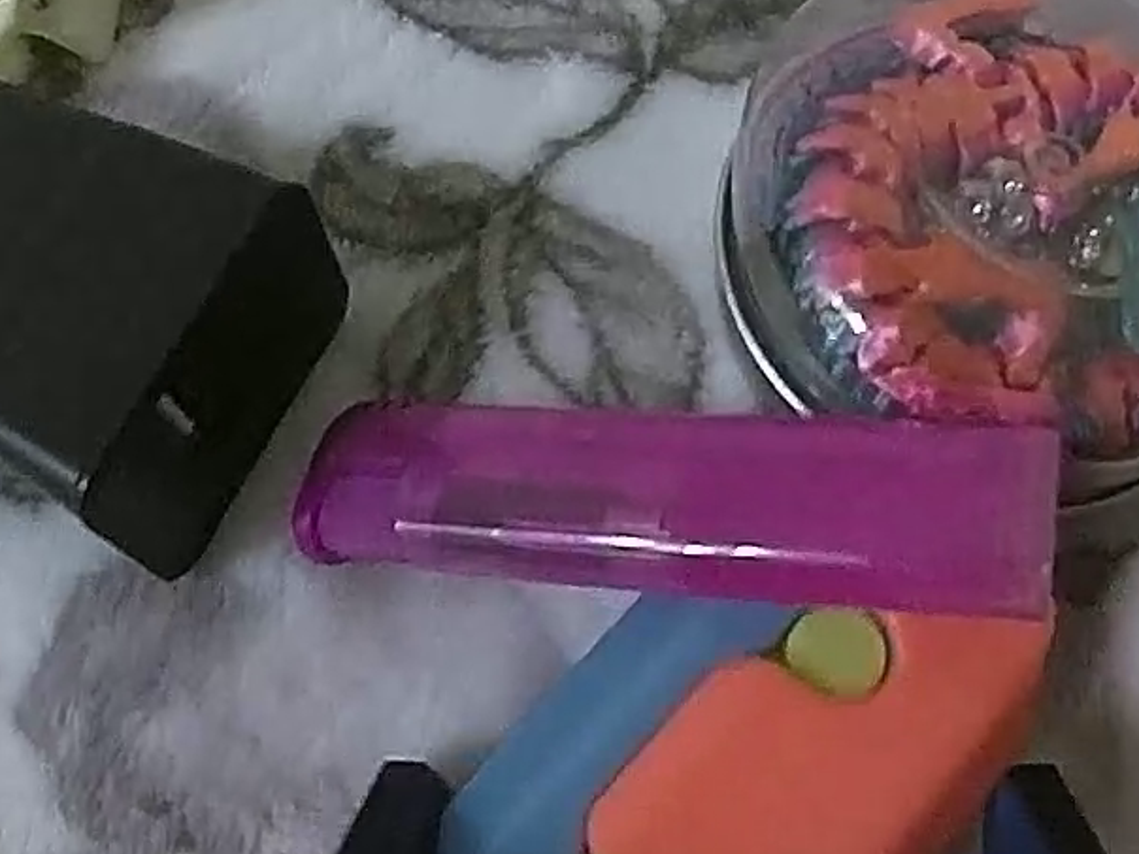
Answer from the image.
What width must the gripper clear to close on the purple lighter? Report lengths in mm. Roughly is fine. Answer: 18 mm
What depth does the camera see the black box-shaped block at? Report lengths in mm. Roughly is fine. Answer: 106 mm
